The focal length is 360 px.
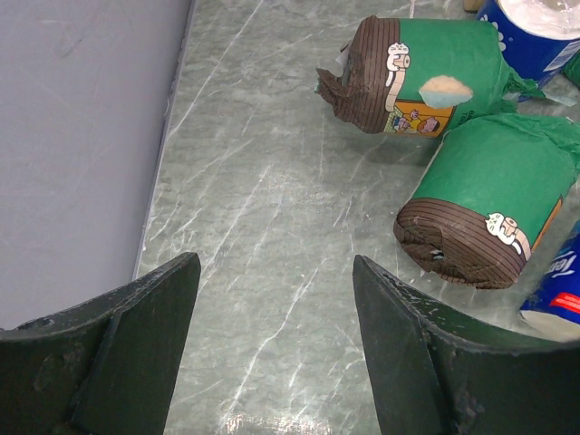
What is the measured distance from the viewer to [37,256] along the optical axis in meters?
0.294

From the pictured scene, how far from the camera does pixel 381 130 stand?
14.05 inches

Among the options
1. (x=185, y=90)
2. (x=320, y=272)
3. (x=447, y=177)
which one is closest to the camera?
(x=447, y=177)

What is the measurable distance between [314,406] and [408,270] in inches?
6.63

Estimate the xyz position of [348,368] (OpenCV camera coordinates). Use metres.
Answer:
(0.061, 0.151, 0.359)

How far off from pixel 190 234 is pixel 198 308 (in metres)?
0.082

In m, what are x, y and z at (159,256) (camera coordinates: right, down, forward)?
(-0.145, 0.040, 0.397)

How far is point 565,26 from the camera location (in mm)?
306

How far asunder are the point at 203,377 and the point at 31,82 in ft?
1.010

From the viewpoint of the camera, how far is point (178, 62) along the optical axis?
451 mm

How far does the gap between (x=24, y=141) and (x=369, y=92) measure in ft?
0.943

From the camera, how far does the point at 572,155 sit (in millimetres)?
294

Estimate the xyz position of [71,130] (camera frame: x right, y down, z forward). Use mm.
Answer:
(-193, -80, 311)

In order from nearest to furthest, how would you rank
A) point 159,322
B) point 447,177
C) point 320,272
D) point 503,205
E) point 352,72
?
point 159,322
point 503,205
point 447,177
point 352,72
point 320,272

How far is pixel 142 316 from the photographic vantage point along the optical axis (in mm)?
94

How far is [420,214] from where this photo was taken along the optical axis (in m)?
0.301

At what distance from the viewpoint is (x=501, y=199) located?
0.915ft

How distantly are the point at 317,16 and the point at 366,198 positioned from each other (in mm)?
244

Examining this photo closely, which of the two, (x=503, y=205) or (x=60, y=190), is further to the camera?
(x=60, y=190)

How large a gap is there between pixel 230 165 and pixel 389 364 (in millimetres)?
341

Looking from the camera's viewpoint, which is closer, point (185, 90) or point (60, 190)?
point (60, 190)

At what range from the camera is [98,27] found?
329 millimetres

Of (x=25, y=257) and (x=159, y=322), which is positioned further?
(x=25, y=257)
